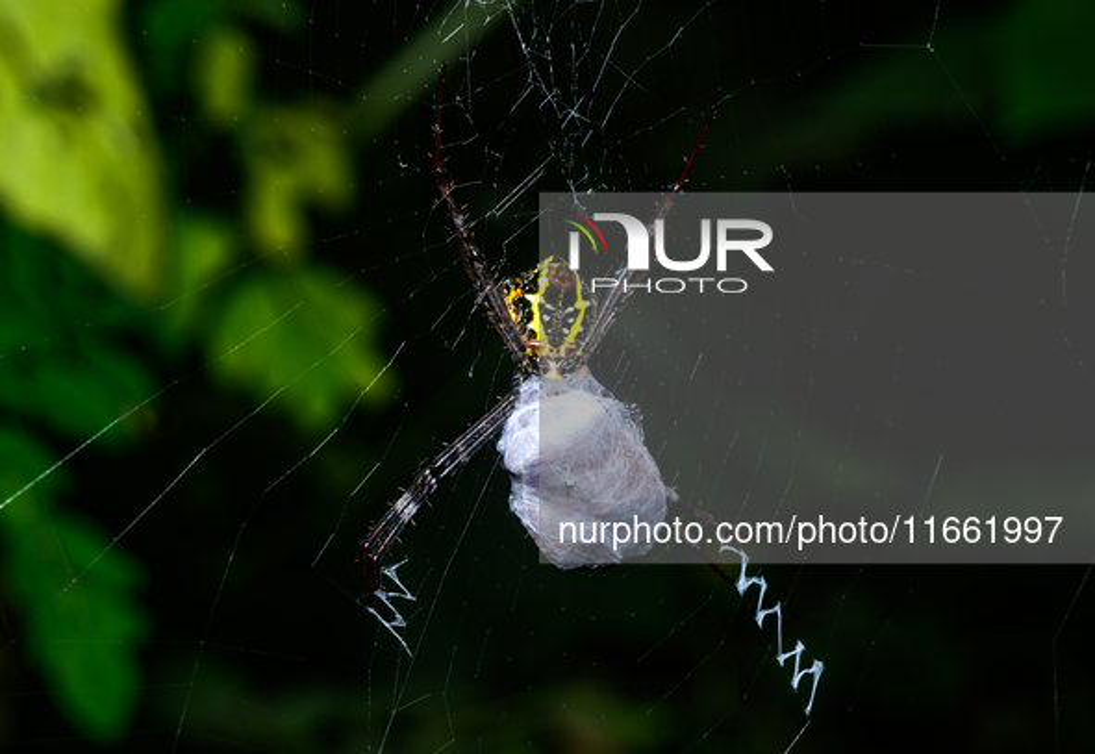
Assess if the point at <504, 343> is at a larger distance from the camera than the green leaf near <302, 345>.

Yes.

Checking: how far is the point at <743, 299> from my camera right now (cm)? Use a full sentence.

The point at <743, 299> is at a depth of 18.5 cm.

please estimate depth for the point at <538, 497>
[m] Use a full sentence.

The point at <538, 497> sits 0.171 m from the camera.

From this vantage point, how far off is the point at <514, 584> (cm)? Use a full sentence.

The depth of the point at <514, 584> is 18.3 cm.

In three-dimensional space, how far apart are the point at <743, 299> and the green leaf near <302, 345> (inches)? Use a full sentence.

The Euclidean distance from the point at <743, 299> to the green leaf near <302, 345> measures 3.9 in.

